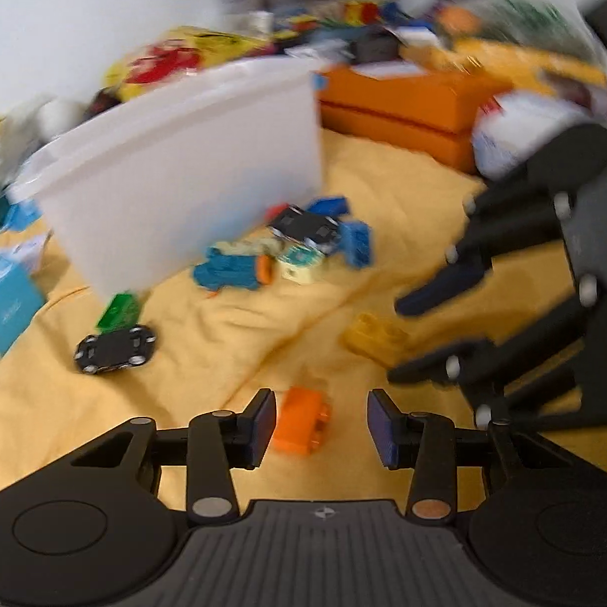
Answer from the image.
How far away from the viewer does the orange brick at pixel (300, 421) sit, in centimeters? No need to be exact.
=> It's about 18 centimeters away.
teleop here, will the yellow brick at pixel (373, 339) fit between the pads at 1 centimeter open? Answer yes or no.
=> no
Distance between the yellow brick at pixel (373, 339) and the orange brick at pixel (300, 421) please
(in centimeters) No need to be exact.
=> approx 6 centimeters
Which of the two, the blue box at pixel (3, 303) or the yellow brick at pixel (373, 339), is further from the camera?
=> the blue box
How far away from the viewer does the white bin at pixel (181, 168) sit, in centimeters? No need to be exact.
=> It's roughly 25 centimeters from the lens.
